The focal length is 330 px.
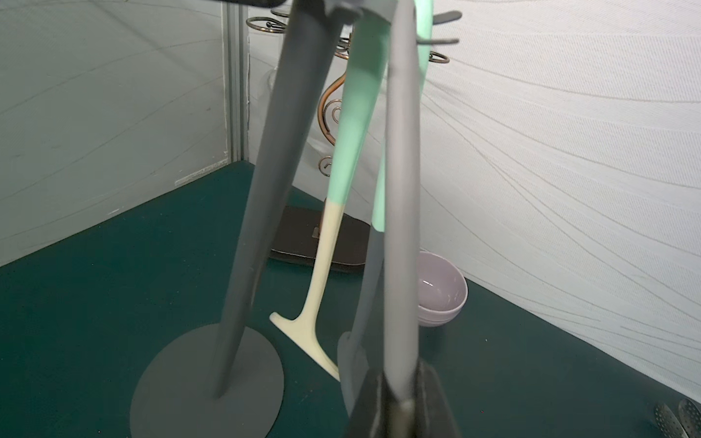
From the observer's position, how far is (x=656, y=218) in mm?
418

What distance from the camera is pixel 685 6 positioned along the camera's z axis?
32.2 cm

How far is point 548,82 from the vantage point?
0.429 metres

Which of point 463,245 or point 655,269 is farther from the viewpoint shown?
point 463,245

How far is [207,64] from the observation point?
2.088 ft

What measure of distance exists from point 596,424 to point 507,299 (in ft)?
0.699

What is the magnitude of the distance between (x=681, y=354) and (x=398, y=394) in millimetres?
655

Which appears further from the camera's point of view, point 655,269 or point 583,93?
point 655,269

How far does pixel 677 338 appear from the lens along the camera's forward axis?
45.8 cm

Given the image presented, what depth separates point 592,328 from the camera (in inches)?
20.82

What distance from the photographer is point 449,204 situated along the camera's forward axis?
0.588m

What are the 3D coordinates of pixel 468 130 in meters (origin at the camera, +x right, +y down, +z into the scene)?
(0.197, -0.137, 0.513)

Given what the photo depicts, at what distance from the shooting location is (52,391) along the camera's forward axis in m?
0.392

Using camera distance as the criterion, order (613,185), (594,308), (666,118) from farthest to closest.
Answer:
(594,308), (613,185), (666,118)

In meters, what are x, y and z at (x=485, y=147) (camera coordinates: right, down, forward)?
(0.224, -0.110, 0.511)

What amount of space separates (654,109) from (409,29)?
49.0 cm

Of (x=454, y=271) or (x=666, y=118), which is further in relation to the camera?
(x=454, y=271)

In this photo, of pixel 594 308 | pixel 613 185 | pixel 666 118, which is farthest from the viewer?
pixel 594 308

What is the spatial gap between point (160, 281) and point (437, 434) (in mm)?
528

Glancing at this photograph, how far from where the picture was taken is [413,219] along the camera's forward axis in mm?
81

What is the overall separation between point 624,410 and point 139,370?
658 millimetres

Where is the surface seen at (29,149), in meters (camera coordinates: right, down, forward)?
(-0.413, -0.087, 0.490)

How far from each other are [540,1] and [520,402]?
1.692 feet
